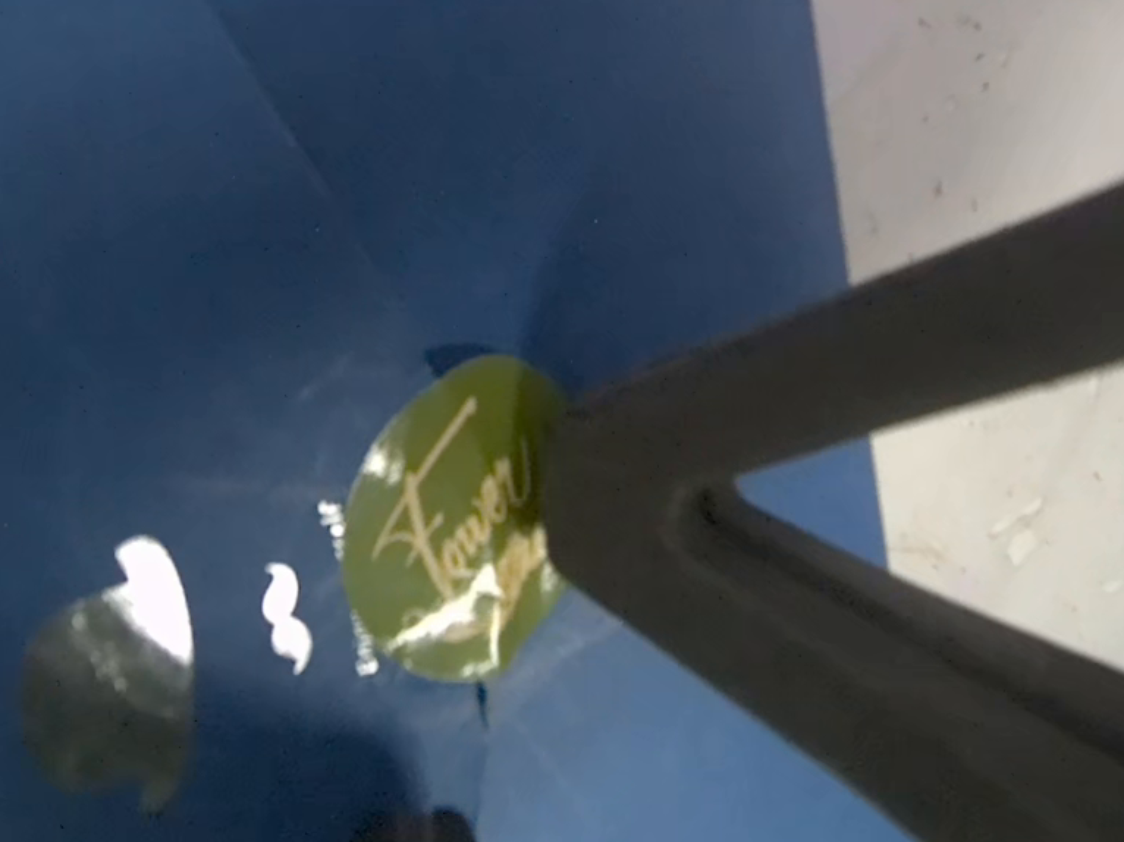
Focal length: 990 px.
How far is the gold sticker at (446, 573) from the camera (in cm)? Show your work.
Actual size ≈ 2.9 cm
Endpoints: (441, 376), (450, 682)
Apparent size = √((450 − 441)² + (682 − 376)²) = 306 px
Depth = focal length × actual size / apparent size = 990 × 2.9 / 306 = 9.4 cm
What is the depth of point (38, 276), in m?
0.079
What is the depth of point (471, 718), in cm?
10.1
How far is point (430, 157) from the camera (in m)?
0.093
